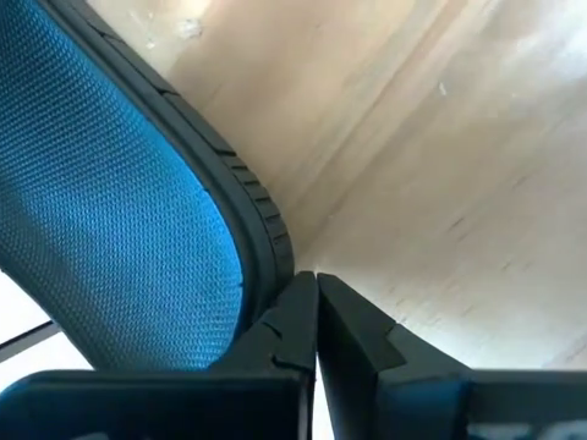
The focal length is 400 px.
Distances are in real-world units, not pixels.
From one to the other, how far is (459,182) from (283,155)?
4.7 cm

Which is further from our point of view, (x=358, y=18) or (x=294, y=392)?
(x=358, y=18)

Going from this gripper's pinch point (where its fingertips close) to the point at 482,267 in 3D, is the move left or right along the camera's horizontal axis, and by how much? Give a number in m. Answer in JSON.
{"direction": "right", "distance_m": 0.040}

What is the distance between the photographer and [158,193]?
0.348 feet

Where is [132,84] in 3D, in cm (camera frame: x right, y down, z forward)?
(-4.2, -3.5, 10.2)

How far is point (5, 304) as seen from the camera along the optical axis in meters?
0.17

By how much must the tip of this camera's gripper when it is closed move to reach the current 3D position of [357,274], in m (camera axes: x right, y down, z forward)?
(0.010, -0.005, 0.002)

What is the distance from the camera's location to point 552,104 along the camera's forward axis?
8.9 cm

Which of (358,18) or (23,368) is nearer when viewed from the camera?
(358,18)

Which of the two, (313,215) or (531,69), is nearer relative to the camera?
(531,69)

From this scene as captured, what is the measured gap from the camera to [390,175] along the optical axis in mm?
105

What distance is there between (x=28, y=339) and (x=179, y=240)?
0.360 ft

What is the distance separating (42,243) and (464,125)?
0.13 metres

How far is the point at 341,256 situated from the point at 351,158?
0.089ft

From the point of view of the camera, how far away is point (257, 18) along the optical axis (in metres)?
0.11

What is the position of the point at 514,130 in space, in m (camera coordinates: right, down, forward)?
(0.052, -0.021, 0.094)

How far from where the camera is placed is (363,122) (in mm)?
104

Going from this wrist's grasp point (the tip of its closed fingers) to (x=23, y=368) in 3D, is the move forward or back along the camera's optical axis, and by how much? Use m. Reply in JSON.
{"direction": "forward", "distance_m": 0.061}

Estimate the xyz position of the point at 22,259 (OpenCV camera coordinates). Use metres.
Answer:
(-0.089, 0.013, 0.127)

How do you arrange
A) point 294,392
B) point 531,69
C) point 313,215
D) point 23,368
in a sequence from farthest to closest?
point 23,368 > point 313,215 > point 531,69 > point 294,392

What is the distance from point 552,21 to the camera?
8.6cm

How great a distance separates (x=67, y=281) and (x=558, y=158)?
0.14 meters

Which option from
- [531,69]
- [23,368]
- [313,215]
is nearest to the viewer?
[531,69]

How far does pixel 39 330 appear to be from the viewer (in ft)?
0.53

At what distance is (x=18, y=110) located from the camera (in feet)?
0.37

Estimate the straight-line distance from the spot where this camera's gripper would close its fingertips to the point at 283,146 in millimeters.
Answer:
42
